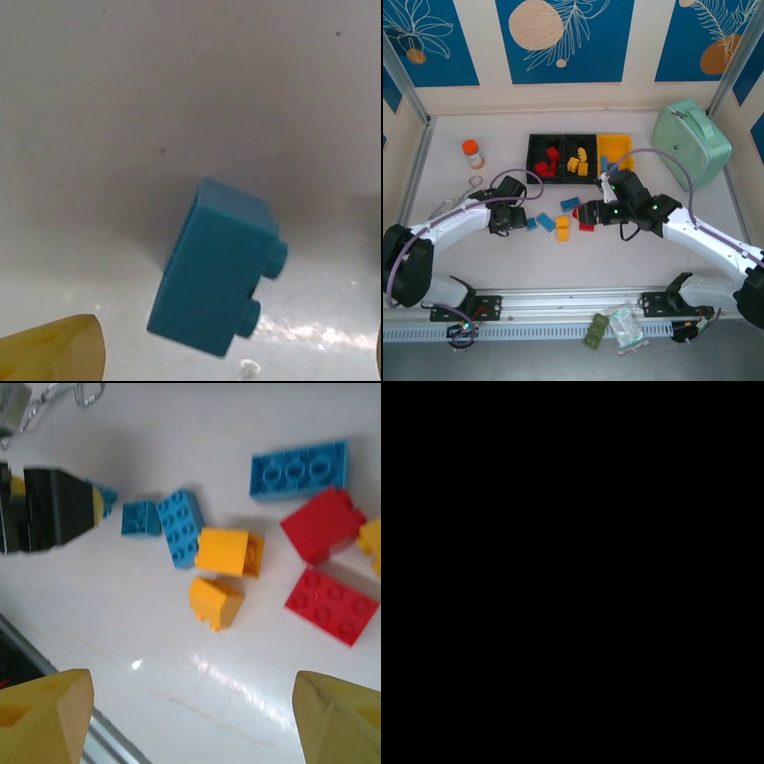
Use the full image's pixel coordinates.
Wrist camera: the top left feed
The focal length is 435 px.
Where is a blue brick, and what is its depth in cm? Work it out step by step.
Location: (216, 269)
Edge pixels: (172, 252), (256, 285)
Size in the image = √((256 − 172)² + (285 − 252)²) = 90 px
True size ≈ 1.9 cm
Distance from the camera = focal length × true size ÷ size in the image = 435 × 1.9 ÷ 90 = 9.2 cm
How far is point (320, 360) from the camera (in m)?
0.13
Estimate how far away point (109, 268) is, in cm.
12.5
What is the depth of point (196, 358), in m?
0.13
